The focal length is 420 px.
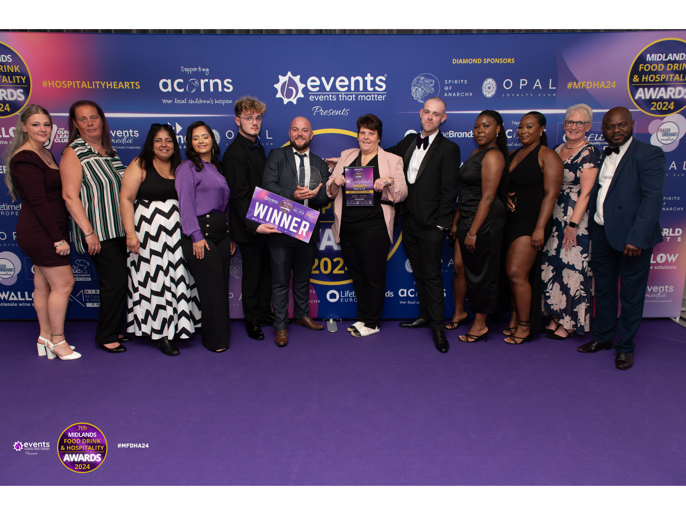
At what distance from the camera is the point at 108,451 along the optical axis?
2514 millimetres

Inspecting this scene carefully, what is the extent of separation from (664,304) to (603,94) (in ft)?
7.68

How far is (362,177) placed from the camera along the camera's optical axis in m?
3.70

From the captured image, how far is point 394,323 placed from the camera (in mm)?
4496

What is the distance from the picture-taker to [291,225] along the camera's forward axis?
3.71 m

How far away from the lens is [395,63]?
4.13 meters

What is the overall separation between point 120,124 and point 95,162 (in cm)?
96

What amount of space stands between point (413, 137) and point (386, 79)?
2.37 ft

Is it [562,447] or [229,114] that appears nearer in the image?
[562,447]

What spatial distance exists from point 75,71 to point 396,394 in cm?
433

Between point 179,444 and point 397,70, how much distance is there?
374 centimetres

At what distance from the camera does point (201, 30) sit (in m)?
4.92

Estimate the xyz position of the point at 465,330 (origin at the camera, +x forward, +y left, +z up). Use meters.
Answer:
(4.23, -1.25, -0.74)

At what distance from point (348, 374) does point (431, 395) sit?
69cm

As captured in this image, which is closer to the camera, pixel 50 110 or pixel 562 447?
pixel 562 447

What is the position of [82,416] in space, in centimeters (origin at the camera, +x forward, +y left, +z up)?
(285, 178, -109)

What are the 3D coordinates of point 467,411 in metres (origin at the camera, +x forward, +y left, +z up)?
(2.91, -0.87, -1.08)

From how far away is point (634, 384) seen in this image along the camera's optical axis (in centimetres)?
325

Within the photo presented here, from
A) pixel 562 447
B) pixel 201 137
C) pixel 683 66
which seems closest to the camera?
pixel 562 447

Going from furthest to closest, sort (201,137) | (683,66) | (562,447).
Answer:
(683,66)
(201,137)
(562,447)

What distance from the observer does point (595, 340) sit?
3.79 m

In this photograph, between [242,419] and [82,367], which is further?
[82,367]

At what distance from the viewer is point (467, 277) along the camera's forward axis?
3.85 metres
